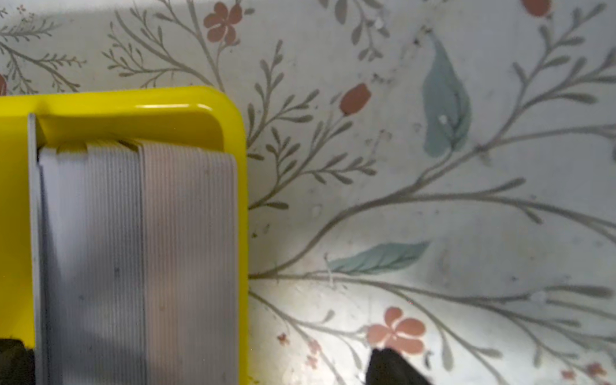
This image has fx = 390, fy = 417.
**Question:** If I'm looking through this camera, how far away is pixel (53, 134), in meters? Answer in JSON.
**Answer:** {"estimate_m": 0.091}

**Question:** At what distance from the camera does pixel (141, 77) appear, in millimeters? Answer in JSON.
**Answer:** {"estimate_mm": 124}

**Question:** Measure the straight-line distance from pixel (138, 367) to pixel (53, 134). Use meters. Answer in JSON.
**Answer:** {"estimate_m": 0.060}

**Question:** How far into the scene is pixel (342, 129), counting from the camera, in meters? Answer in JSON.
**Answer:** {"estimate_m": 0.125}

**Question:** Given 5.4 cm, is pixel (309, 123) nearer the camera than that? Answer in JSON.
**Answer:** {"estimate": false}

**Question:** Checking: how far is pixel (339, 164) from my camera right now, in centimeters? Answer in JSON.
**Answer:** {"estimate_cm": 12.7}

